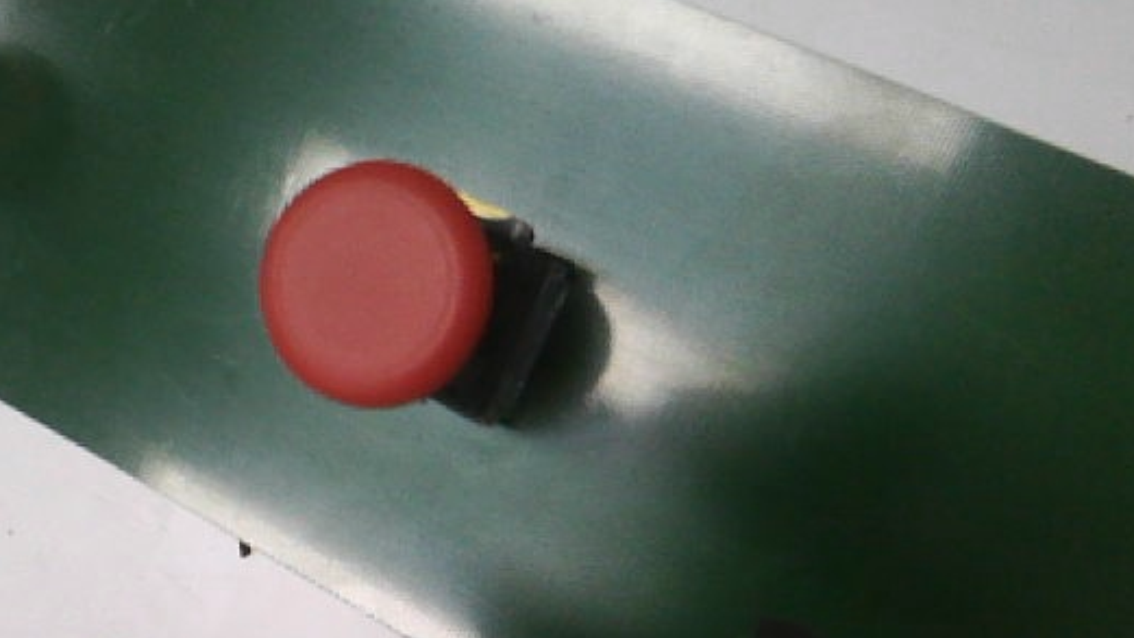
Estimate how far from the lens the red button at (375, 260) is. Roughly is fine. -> ~0.17 metres
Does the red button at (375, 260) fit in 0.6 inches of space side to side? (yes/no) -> No
